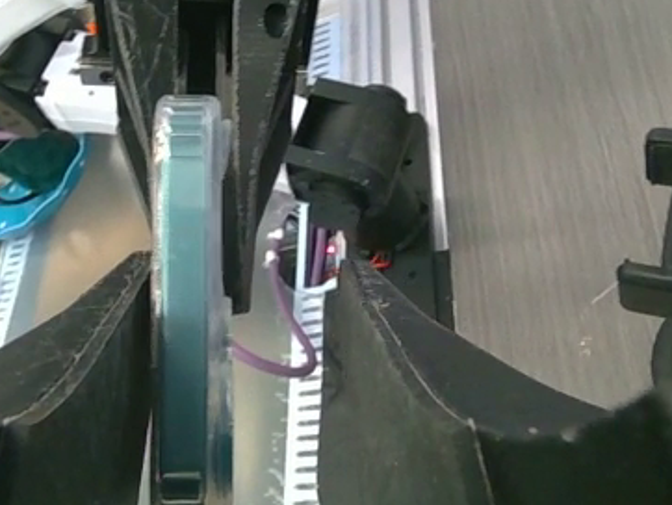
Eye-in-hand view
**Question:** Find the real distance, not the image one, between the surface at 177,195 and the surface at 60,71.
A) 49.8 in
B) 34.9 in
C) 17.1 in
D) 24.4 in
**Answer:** C)

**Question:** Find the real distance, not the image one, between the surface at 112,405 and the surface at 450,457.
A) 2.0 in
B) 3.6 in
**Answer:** A)

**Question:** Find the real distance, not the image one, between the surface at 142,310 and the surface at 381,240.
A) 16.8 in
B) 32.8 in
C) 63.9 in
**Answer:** A)

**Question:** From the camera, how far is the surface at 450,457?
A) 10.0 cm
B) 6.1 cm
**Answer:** B)

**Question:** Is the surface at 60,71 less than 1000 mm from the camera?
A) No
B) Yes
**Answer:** B)

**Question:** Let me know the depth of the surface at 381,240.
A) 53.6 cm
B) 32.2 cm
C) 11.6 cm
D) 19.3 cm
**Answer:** A)

